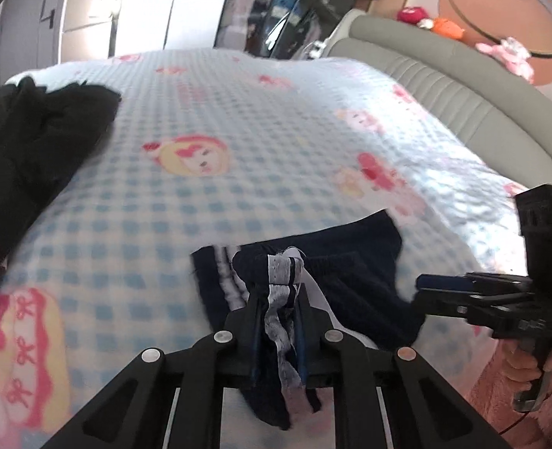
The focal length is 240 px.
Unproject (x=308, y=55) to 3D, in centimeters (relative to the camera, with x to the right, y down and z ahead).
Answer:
(21.1, -109.1, 124.7)

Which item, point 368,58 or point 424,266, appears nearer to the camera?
point 424,266

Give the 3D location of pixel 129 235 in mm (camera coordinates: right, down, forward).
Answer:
(-131, 9, 184)

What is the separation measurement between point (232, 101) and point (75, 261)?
0.475 m

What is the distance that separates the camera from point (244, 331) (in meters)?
0.080

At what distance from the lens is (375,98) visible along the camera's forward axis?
2.269 ft

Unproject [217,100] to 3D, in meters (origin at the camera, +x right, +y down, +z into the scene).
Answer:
(-0.136, -0.289, 0.487)

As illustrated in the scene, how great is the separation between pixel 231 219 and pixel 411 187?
0.372 m

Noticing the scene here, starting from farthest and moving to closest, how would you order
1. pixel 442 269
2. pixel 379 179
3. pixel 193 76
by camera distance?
pixel 193 76
pixel 379 179
pixel 442 269

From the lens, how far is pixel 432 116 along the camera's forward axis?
68.6 centimetres

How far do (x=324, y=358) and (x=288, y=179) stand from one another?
269 millimetres

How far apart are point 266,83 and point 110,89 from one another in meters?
0.498

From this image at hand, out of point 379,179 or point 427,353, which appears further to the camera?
point 379,179

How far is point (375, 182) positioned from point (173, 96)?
0.483m

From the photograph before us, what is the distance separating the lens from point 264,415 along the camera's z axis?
109 mm

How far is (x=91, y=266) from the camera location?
0.493 feet

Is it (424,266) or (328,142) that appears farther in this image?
(328,142)

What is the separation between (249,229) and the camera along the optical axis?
232 millimetres

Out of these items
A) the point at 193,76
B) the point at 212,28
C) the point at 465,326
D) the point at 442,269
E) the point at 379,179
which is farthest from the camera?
the point at 212,28

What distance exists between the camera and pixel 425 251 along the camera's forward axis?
276 mm

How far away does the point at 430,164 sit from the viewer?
488mm

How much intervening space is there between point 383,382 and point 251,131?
41.2 centimetres

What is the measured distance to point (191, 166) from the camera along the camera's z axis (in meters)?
0.288
